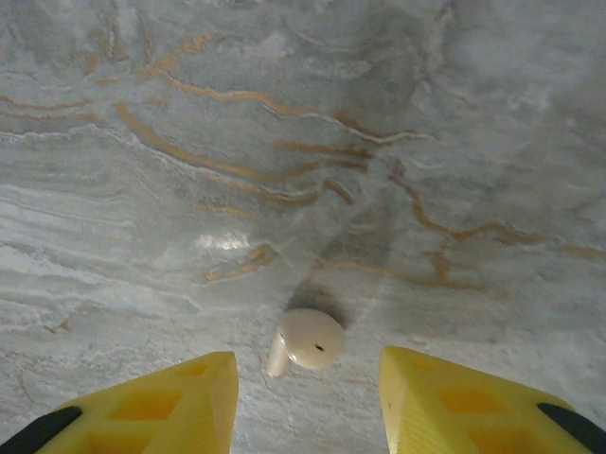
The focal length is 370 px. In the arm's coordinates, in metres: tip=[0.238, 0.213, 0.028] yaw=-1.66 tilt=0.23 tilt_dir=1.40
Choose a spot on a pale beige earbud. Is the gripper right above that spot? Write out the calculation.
Pale beige earbud: at (310, 338)
Spot straight below the gripper: (312, 353)
Error right in the image ~ 0.000 m
Error up in the image ~ 0.004 m
Image right, in the arm's axes = (cos(yaw), sin(yaw)) = (cos(-1.66), sin(-1.66)) = (-0.089, -0.996)
Image up, in the arm's axes = (-sin(yaw), cos(yaw)) = (0.996, -0.089)
Move = error right * image right + error up * image up = 0.000 * (-0.089, -0.996) + 0.004 * (0.996, -0.089) = (0.004, 0.000) m
Goal = tip + move = (0.238, 0.213) + (0.004, 0.000) = (0.242, 0.213) m
Length of the move = sqrt(0.004**2 + 0.000**2) = 0.004 m
Lined up (within 0.02 m)? 0.004 < 0.02, so yes
